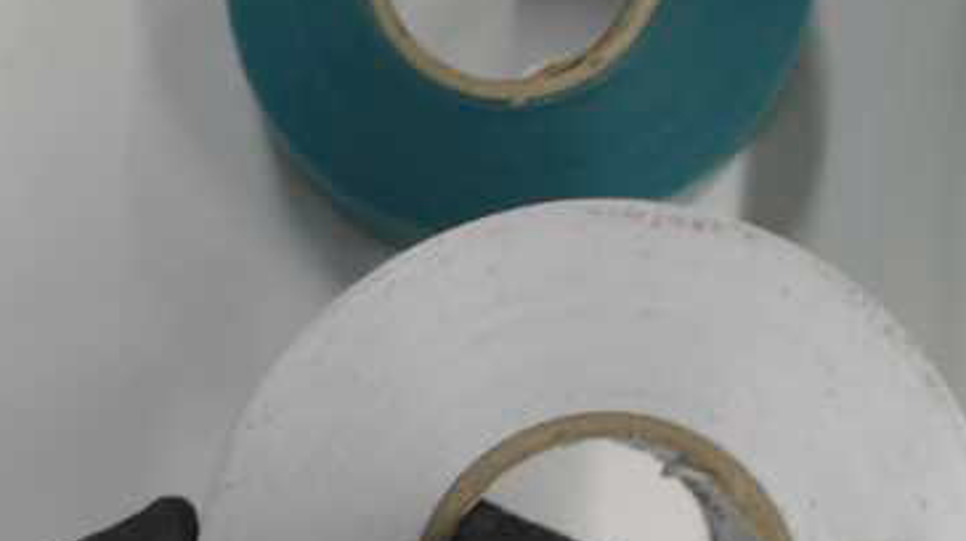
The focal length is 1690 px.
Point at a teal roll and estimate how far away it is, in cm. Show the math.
Pixel: (415, 149)
Endpoints: (240, 49), (797, 49)
Size in the image = 797 - 240 = 557 px
Real size ≈ 6.9 cm
Depth = focal length · real size / size in the image = 1690 · 6.9 / 557 = 20.9 cm
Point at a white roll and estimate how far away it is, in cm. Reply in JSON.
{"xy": [688, 335], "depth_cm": 15.3}
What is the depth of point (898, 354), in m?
0.153
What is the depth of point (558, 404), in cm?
15.4
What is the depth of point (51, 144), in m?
0.230
